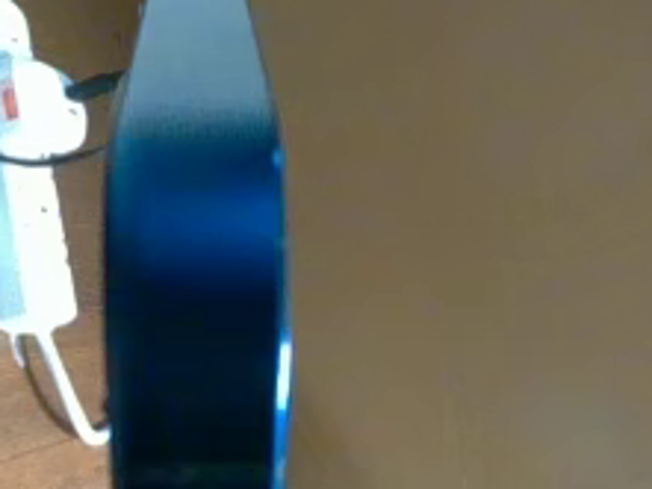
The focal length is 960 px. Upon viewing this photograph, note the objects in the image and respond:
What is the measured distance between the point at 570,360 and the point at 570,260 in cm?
8.8

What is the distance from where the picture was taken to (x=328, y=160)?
0.933 metres

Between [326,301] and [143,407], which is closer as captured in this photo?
[143,407]

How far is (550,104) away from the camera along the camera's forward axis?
0.887m

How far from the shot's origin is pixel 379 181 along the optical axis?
92.0 centimetres

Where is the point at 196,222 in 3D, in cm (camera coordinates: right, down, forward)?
(-0.7, -0.1, 5.1)

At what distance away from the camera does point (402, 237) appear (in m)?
0.912

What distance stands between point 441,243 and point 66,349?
0.411 metres

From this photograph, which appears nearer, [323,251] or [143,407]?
[143,407]

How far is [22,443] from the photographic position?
0.525m

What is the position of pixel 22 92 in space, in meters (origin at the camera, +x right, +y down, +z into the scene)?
(-0.168, -0.084, 0.522)

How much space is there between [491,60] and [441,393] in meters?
0.304

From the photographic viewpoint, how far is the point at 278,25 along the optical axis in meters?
0.950

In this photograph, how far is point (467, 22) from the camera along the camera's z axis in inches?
35.73

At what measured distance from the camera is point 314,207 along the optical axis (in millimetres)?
934

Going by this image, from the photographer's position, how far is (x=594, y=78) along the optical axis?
0.878 meters

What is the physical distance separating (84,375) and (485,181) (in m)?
0.436

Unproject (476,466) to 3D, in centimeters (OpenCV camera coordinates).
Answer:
(13.6, 20.5, 88.6)

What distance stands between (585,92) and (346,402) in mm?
348

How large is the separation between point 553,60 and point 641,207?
0.150m
